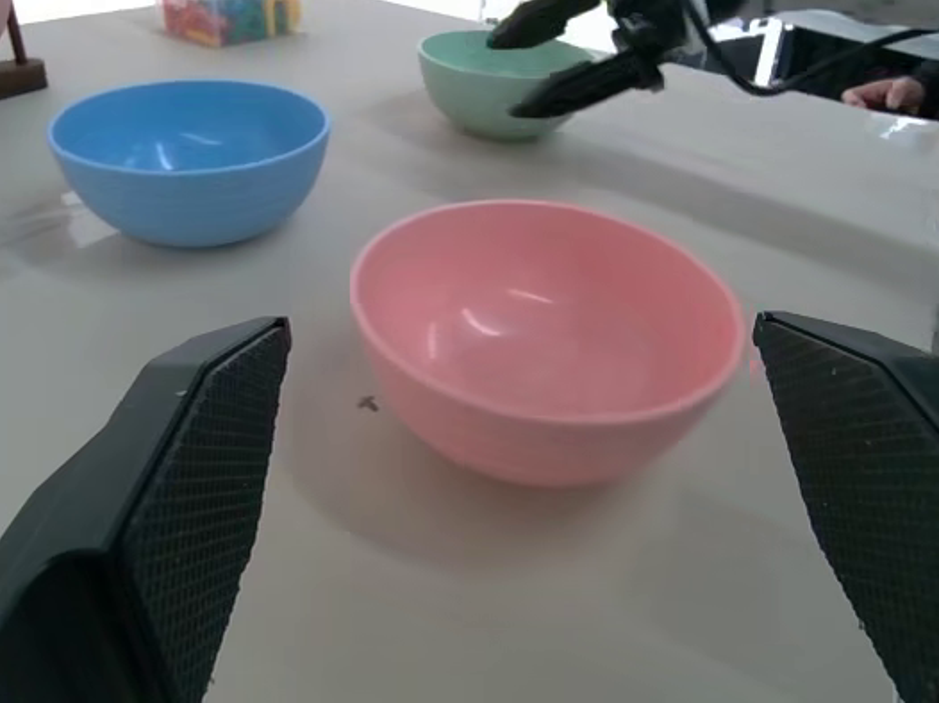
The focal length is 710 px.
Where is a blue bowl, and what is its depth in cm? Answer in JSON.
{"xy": [236, 184], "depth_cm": 33.8}
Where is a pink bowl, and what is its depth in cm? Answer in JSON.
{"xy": [548, 341], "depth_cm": 29.9}
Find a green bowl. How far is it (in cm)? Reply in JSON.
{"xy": [477, 100], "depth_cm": 49.8}
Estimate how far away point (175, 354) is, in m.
0.082
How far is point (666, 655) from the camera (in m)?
0.188
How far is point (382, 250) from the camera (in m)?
0.271
